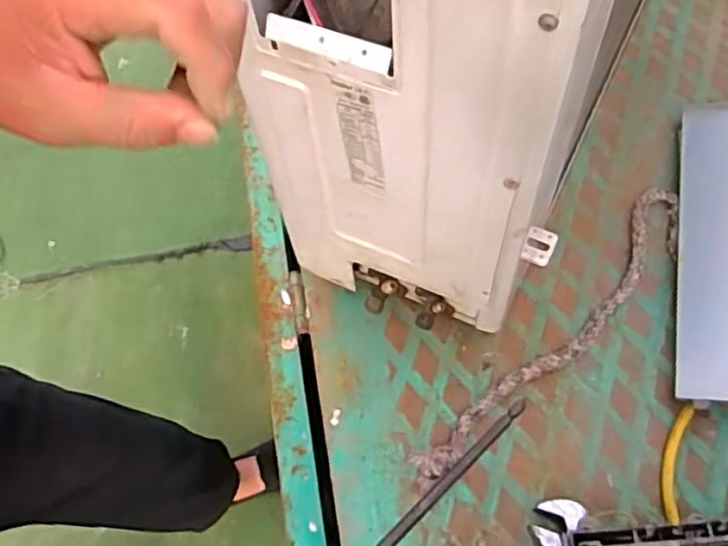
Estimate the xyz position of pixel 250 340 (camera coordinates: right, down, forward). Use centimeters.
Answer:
(-22.7, 13.6, 135.3)

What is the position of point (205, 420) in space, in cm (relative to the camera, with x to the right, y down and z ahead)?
(-30.4, 28.5, 131.2)

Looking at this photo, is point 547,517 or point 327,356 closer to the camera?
point 547,517

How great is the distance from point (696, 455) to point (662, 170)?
0.357 meters

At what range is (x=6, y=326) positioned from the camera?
1479mm

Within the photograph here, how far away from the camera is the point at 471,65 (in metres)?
0.390

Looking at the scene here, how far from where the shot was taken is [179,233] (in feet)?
5.292

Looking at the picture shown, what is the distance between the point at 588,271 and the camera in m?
0.779

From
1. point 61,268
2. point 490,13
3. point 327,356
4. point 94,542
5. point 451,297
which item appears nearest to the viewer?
point 490,13

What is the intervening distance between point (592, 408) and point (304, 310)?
348 mm

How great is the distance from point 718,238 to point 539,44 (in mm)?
533

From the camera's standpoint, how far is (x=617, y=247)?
0.788 metres

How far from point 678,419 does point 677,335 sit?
95 mm

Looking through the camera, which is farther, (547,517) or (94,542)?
(94,542)

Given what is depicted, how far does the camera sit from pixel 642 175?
82.9 centimetres

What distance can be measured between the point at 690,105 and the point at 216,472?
0.903 meters

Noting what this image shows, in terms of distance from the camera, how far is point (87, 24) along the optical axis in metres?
0.253

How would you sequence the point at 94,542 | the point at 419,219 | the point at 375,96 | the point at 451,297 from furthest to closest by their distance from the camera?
the point at 94,542, the point at 451,297, the point at 419,219, the point at 375,96

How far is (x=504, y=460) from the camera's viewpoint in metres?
0.710

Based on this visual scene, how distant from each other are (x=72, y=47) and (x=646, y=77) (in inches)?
33.60

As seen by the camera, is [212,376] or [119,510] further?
[212,376]

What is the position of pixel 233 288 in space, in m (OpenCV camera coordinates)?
(-0.273, 0.034, 1.426)

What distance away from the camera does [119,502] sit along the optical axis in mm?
812
